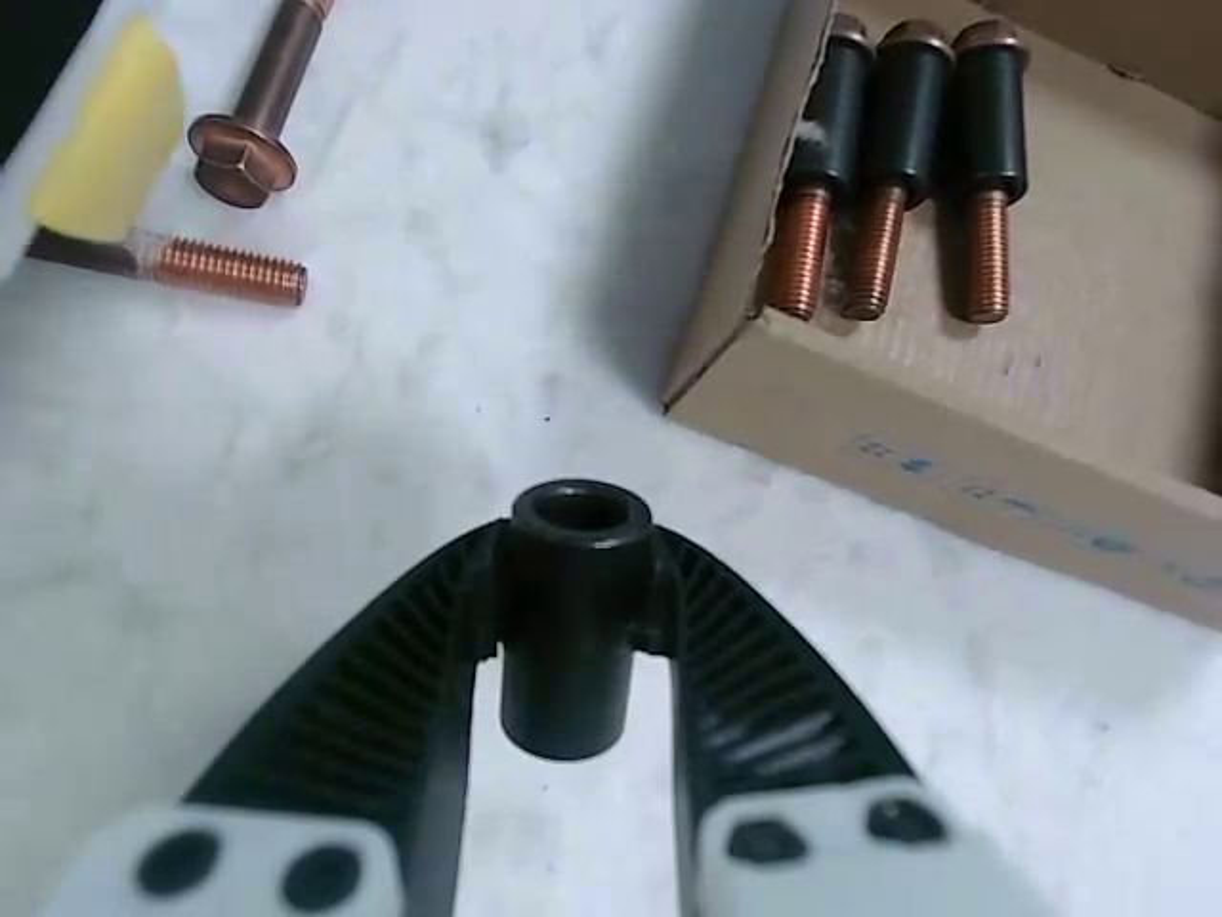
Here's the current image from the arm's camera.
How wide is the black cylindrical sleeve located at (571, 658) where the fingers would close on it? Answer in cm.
1.8
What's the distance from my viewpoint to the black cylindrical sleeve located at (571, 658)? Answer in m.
0.123
